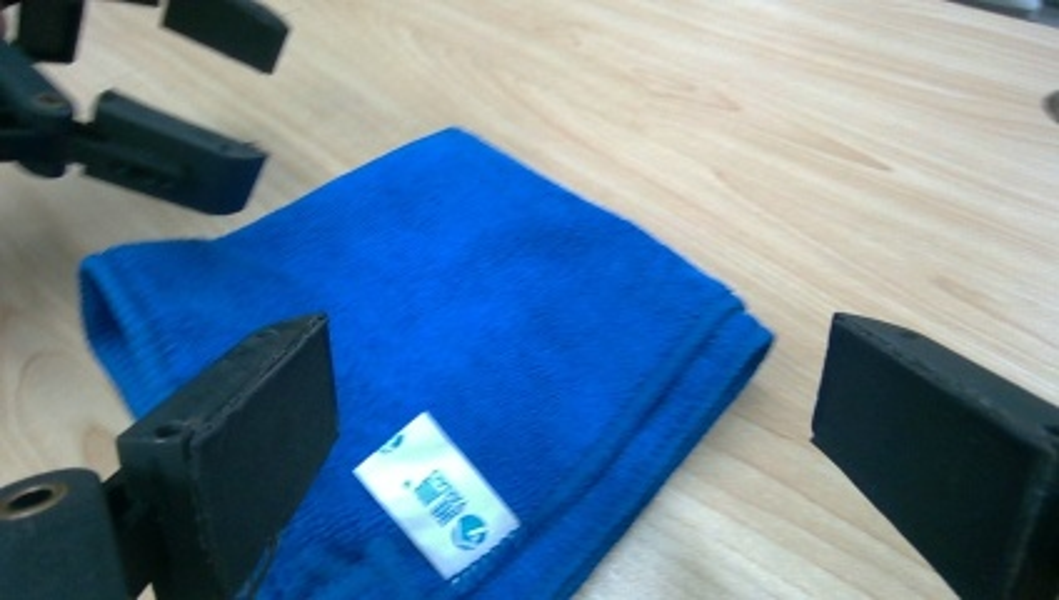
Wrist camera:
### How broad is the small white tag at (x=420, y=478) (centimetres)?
2.2

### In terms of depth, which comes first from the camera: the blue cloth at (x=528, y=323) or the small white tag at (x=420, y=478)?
small white tag

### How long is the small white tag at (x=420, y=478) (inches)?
1.5

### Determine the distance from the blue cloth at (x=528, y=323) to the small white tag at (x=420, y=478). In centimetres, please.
5.5

